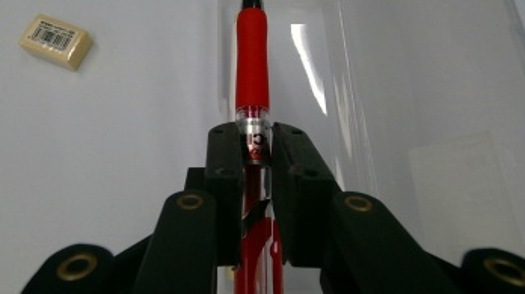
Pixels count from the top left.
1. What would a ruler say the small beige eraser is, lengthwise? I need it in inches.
About 1.4 inches.
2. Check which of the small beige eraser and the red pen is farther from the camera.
It's the small beige eraser.
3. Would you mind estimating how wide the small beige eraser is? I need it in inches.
Looks like 1.0 inches.
